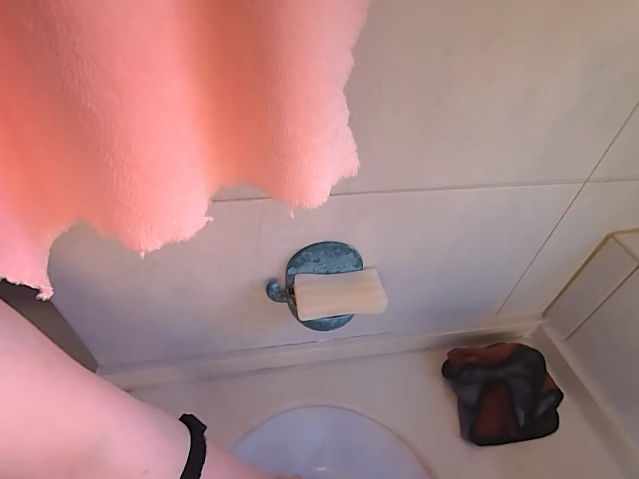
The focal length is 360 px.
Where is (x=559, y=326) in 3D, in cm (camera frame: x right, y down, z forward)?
(39.7, 14.4, 58.7)

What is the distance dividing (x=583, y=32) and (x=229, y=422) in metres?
0.572

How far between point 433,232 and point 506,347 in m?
0.266

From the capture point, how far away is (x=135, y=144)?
16.8 centimetres

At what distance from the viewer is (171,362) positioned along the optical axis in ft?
1.638

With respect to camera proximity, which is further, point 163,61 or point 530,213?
point 530,213

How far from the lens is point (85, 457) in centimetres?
25.7

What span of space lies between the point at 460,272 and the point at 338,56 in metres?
0.378

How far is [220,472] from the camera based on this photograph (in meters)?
0.335

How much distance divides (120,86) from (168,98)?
22mm

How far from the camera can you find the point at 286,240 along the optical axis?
0.389 metres

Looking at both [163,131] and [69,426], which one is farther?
[69,426]

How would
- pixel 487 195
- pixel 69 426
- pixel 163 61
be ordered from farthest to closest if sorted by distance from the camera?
pixel 487 195, pixel 69 426, pixel 163 61

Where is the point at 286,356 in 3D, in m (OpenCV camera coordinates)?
(-0.049, 0.177, 0.536)

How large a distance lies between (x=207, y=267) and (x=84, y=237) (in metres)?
0.118

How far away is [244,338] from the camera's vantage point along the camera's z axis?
19.81 inches

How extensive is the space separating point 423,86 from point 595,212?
304 millimetres

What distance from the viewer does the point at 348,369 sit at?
1.813 ft

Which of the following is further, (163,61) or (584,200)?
(584,200)

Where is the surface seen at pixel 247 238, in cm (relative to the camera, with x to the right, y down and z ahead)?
(-7.7, -0.1, 38.0)

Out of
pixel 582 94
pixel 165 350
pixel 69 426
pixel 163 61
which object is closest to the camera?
pixel 163 61

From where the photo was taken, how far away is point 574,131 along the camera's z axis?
34.7cm

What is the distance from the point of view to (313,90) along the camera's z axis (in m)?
0.171
